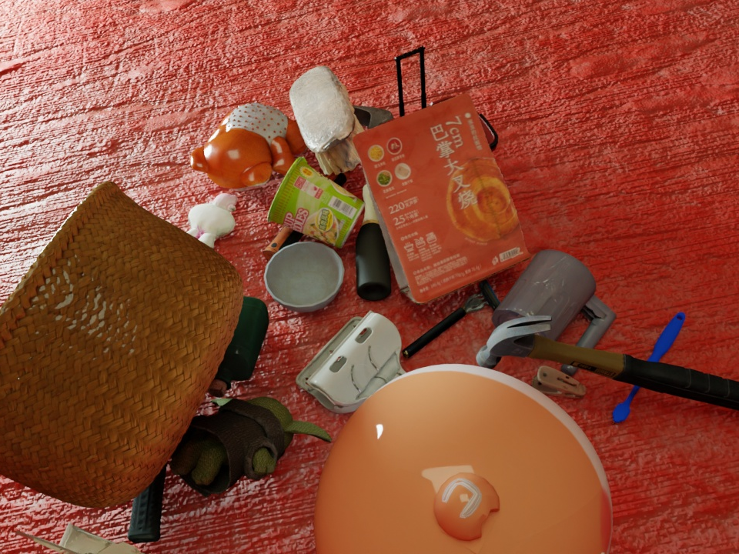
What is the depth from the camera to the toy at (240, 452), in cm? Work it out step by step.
Edge pixels: (170, 467), (331, 438)
Real size across the line of sight ≈ 18.0 cm
Size in the image = √((331 − 170)² + (467 − 438)²) = 164 px
Focal length ≈ 710 px
Depth = focal length × real size ÷ size in the image = 710 × 18.0 ÷ 164 = 77.9 cm
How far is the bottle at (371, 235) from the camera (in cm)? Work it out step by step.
Edge pixels: (367, 185), (371, 301)
Real size across the line of sight ≈ 16.0 cm
Size in the image = √((371 − 367)² + (301 − 185)²) = 116 px
Depth = focal length × real size ÷ size in the image = 710 × 16.0 ÷ 116 = 97.9 cm
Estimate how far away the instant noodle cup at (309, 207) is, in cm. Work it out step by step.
Edge pixels: (279, 185), (354, 225)
Real size across the line of sight ≈ 11.5 cm
Size in the image = √((354 − 279)² + (225 − 185)²) = 85 px
Depth = focal length × real size ÷ size in the image = 710 × 11.5 ÷ 85 = 96.1 cm
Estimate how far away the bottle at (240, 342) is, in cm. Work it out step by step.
Edge pixels: (258, 298), (221, 396)
Real size across the line of sight ≈ 13.0 cm
Size in the image = √((258 − 221)² + (396 − 298)²) = 105 px
Depth = focal length × real size ÷ size in the image = 710 × 13.0 ÷ 105 = 87.9 cm
